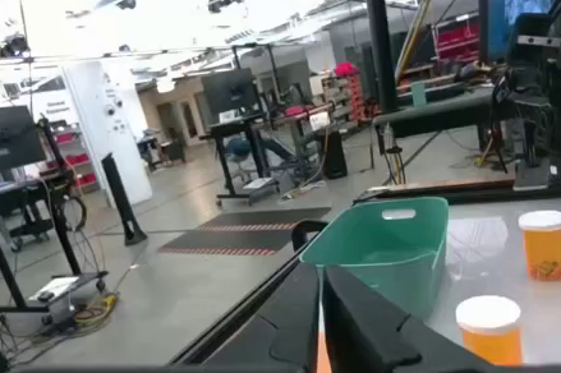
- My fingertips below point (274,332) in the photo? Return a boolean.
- False
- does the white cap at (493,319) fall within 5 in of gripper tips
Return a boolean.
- False
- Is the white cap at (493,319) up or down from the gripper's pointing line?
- Down
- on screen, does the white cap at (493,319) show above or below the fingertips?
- Below
